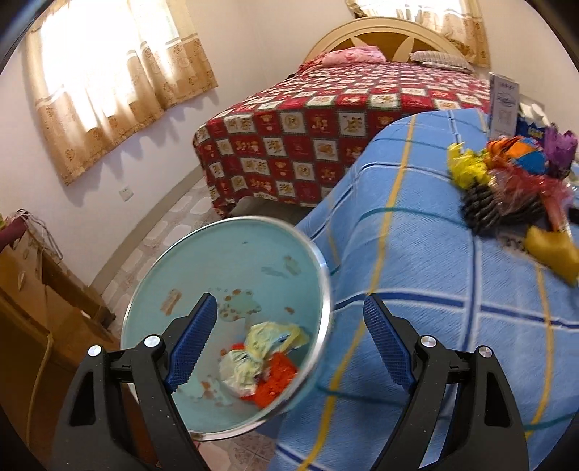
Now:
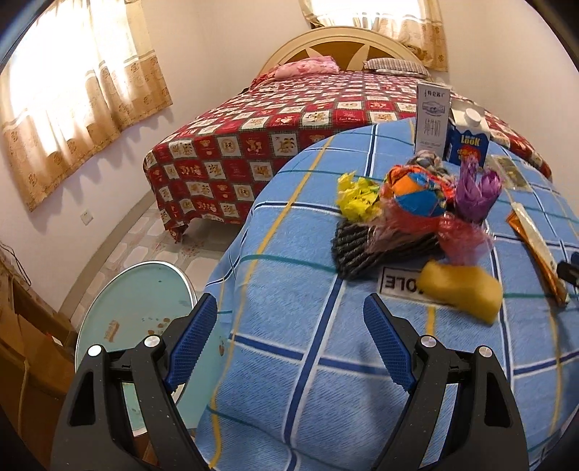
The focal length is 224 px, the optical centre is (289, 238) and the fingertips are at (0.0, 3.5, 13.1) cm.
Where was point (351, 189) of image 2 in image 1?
[464, 156]
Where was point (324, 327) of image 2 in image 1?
[474, 276]
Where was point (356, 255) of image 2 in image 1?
[489, 211]
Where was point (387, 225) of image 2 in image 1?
[509, 186]
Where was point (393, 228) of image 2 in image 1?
[515, 188]
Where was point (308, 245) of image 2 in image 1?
[438, 201]
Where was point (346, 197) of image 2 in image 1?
[462, 163]
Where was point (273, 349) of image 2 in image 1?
[435, 300]
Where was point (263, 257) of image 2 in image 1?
[398, 210]
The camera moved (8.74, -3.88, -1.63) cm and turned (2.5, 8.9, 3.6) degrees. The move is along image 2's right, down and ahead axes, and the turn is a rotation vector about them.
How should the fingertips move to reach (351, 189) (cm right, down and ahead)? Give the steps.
Same point in image 1: (464, 156)
Lens distortion: too large to triangulate
Estimated depth ≈ 21.0 cm
Right of the camera ≈ 6.0 cm
Down from the camera ≈ -4.8 cm
From the fingertips = (right, down, depth) - fingertips = (6.0, -4.8, 21.0) - (0.0, 3.5, 13.1) = (6.0, -8.3, 7.9) cm
If I closed now, would that point be between the fingertips? no
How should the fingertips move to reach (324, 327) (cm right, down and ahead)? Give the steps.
Same point in image 1: (474, 276)
Lens distortion: too large to triangulate
Estimated depth ≈ 14.8 cm
Right of the camera ≈ 2.4 cm
Down from the camera ≈ 6.3 cm
From the fingertips = (right, down, depth) - fingertips = (2.4, 6.3, 14.8) - (0.0, 3.5, 13.1) = (2.4, 2.8, 1.7) cm
If I closed now, would that point be between the fingertips? no
